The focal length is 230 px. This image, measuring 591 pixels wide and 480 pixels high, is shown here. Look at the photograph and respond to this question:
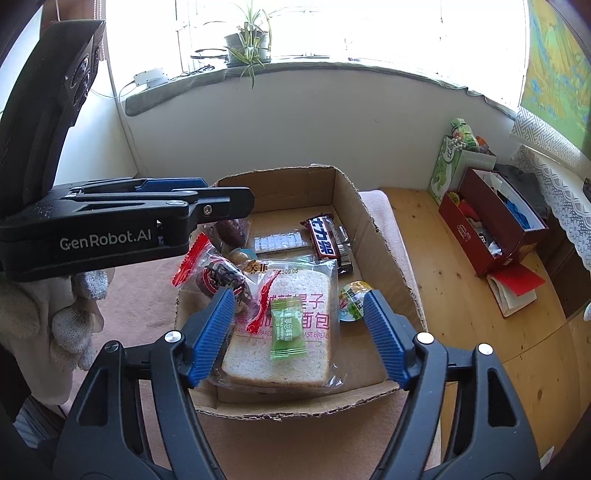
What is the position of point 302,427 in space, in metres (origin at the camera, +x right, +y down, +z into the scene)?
(0.005, 0.154, 0.132)

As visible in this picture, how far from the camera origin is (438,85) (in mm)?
500

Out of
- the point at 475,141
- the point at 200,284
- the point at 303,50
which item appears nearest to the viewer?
the point at 200,284

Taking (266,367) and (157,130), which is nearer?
(266,367)

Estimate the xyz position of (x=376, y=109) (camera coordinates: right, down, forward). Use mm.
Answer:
(246, -380, 595)

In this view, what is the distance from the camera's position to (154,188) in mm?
139

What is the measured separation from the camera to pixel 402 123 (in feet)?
2.027

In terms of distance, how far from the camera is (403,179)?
766mm

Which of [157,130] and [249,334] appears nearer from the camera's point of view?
[249,334]

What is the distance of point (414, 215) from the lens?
0.685m

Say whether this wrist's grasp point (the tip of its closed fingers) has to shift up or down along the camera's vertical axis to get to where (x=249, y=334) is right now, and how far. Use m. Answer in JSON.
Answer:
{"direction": "down", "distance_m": 0.040}

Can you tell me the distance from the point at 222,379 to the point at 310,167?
0.252 m

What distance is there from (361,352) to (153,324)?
0.701 feet

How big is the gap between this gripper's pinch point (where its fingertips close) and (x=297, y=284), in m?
0.049

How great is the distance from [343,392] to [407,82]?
752mm

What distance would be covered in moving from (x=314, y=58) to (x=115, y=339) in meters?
1.403

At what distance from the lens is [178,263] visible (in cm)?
26.1

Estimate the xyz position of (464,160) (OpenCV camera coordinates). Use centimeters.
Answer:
(53.9, -23.5, 55.7)

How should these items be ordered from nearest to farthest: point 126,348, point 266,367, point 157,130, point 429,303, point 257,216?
point 126,348 → point 266,367 → point 257,216 → point 429,303 → point 157,130

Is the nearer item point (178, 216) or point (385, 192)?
point (178, 216)

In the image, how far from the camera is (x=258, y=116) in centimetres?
62.4

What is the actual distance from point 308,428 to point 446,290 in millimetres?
512

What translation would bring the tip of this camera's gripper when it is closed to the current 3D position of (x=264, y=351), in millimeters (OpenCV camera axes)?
(-25, 50, 20)

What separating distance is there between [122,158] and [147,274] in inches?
27.94

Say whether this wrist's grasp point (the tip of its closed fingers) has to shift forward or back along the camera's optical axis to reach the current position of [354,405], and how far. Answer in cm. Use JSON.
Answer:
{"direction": "back", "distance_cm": 3.1}

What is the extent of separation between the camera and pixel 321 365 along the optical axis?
5.41 inches

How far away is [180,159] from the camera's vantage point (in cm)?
71.8
